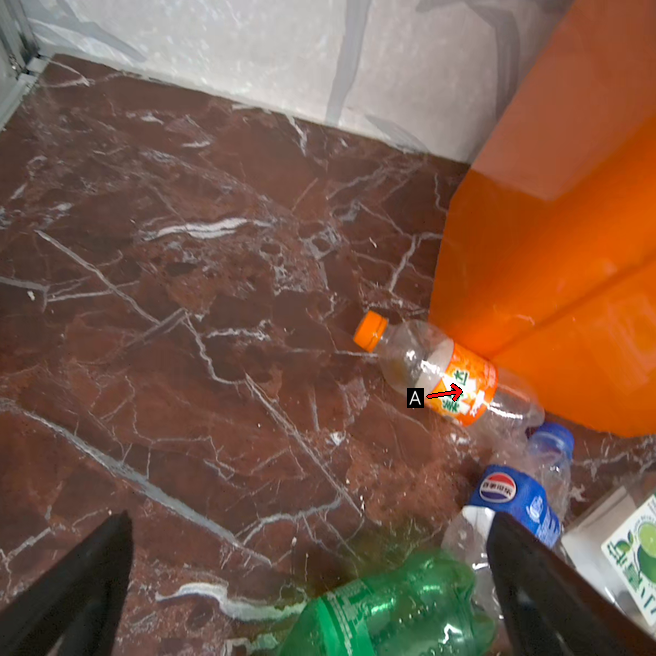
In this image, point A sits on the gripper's right.
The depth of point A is 28.8 cm.
